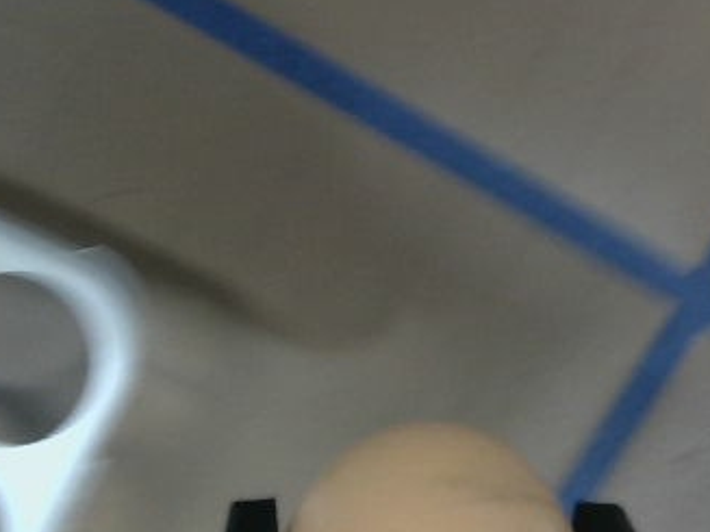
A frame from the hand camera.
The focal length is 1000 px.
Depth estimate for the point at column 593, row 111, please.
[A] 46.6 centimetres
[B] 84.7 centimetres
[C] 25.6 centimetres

C

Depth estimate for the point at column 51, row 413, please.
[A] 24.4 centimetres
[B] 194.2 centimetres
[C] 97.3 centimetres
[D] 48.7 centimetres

A

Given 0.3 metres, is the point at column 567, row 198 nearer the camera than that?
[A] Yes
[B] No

A

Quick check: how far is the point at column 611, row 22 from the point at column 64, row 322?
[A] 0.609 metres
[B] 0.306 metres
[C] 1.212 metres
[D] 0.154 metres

D

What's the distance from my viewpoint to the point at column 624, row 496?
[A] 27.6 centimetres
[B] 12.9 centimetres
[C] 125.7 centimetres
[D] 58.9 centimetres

A

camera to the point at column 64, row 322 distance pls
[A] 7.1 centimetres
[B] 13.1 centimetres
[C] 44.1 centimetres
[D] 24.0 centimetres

D

